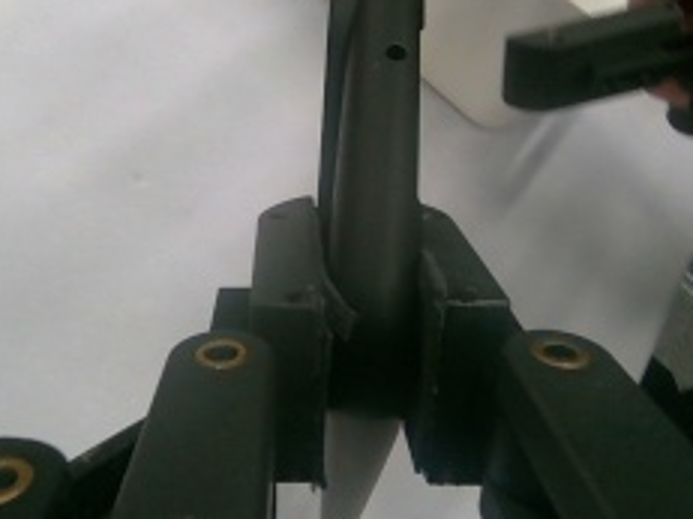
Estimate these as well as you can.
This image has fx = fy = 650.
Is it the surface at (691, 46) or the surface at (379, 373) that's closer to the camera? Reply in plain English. The surface at (379, 373), it seems.
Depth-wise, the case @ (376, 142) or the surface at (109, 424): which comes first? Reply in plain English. The case @ (376, 142).
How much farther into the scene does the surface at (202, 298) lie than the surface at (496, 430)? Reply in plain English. About 0.194 m.
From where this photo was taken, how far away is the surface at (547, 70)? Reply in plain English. Roughly 0.163 m from the viewpoint.
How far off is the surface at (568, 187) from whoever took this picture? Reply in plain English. About 0.388 m.
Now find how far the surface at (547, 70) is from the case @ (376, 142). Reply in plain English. roughly 0.086 m
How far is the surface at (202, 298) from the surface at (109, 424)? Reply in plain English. It comes to 0.063 m.
